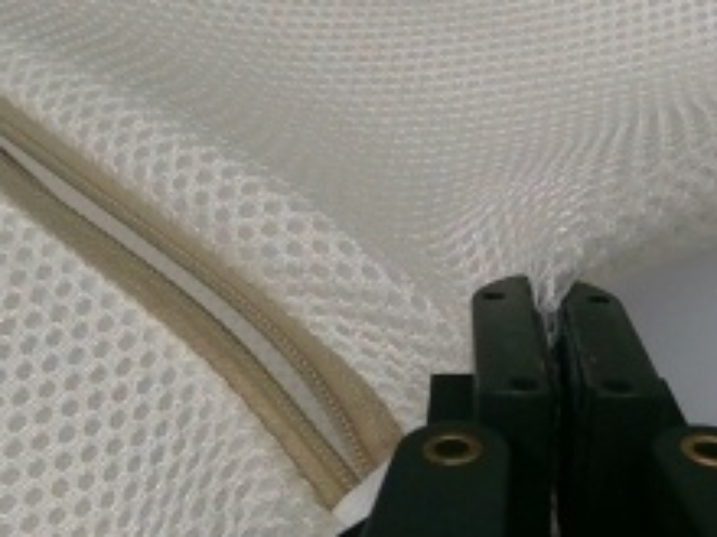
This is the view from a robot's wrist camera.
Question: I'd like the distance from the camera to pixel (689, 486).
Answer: 5.9cm

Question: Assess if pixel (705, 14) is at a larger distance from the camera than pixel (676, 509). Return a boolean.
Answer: true

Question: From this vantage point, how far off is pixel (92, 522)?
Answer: 11.5cm

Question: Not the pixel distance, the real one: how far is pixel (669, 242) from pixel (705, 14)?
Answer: 8.2cm

